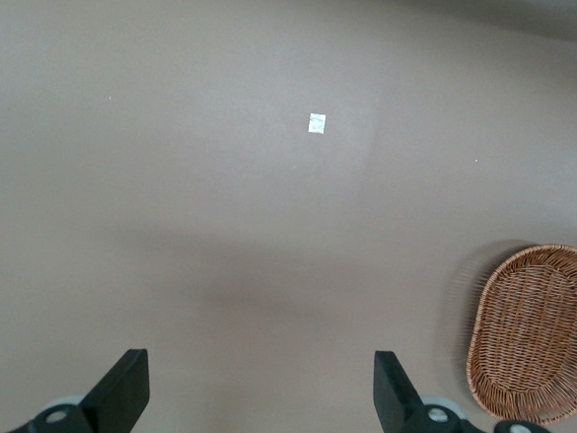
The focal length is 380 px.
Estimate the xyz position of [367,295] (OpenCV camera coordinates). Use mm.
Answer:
(129, 129, 626)

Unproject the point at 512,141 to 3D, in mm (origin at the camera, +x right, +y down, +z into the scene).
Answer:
(351, -118, 599)

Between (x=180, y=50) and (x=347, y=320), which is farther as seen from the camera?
(x=347, y=320)

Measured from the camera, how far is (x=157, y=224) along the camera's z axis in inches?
23.56

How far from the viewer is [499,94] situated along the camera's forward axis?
0.589m

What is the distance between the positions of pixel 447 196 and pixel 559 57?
26.9 centimetres

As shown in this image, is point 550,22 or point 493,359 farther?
point 493,359

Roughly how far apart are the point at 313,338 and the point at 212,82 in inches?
17.15

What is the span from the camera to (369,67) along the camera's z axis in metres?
0.576

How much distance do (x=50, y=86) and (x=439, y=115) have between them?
0.591m

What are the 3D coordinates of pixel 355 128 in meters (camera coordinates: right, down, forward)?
(0.103, -0.135, 0.588)

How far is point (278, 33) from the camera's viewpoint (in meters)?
0.565

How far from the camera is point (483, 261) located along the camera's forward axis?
623 millimetres

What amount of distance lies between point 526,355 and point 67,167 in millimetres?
801

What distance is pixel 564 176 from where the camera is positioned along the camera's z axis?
0.610 m

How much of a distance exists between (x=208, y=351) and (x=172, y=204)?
248 millimetres

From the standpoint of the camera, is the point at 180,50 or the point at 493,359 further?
the point at 493,359

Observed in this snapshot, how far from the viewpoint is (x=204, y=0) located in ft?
1.820

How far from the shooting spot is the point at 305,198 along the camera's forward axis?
23.65 inches

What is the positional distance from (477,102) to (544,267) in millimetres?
292

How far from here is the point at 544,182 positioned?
24.02 inches
